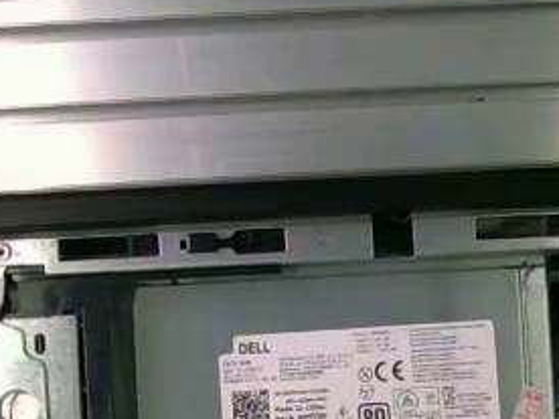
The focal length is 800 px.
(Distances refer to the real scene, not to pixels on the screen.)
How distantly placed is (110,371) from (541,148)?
0.844 ft

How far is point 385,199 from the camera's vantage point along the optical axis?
21.4 centimetres

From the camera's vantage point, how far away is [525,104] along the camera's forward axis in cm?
39.2

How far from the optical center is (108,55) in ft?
1.303

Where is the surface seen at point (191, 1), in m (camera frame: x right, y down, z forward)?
(-0.042, -0.099, 0.401)

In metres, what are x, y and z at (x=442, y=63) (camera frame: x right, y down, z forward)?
(0.079, -0.070, 0.395)

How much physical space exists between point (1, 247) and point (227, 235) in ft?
0.198

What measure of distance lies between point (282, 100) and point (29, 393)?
222 millimetres

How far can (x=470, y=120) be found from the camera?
391 mm

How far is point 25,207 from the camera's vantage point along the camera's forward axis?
0.700 feet

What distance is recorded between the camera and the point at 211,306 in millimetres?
222

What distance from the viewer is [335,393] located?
218 mm

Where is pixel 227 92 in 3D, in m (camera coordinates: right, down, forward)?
(-0.024, -0.055, 0.394)

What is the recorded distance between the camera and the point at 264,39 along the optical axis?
0.398m

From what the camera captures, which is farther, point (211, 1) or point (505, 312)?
point (211, 1)

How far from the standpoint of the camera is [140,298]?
0.223 m

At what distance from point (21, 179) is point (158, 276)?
193 millimetres

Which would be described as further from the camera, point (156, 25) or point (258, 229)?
point (156, 25)

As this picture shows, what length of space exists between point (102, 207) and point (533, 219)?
0.115m

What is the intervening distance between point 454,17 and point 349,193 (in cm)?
21.4
